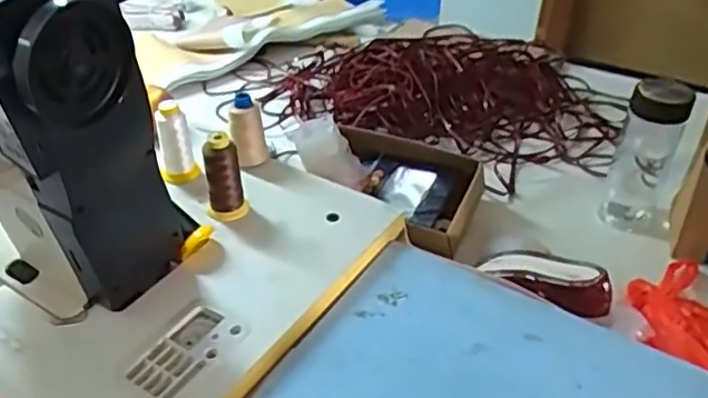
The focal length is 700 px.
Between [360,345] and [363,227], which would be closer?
[360,345]

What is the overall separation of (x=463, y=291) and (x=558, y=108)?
0.61 meters

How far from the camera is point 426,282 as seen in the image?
0.95m

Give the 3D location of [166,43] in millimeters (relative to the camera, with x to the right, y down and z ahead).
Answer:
(-467, -387, 1729)

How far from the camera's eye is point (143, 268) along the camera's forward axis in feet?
2.83

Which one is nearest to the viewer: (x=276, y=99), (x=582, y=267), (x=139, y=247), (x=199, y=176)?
(x=139, y=247)

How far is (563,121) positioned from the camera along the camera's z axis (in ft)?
4.56

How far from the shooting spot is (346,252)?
95.9cm

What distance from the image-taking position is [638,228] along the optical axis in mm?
1143

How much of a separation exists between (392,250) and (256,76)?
0.70m

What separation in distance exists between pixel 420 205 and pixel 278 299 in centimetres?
33.0

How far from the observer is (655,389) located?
83.6 cm

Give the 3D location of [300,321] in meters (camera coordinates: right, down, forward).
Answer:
(-0.066, 0.151, 0.856)

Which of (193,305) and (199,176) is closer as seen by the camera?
(193,305)

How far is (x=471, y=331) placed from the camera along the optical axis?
885mm

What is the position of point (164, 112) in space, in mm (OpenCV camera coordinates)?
(-276, -126, 1005)

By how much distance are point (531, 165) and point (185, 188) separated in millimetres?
613

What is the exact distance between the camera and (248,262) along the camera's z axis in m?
0.93

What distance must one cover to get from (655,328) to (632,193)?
0.874ft

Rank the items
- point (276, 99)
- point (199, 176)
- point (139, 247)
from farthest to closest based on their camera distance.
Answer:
1. point (276, 99)
2. point (199, 176)
3. point (139, 247)

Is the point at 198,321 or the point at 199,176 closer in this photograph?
the point at 198,321

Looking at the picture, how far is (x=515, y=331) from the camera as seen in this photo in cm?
89.7

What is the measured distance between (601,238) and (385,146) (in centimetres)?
37.1
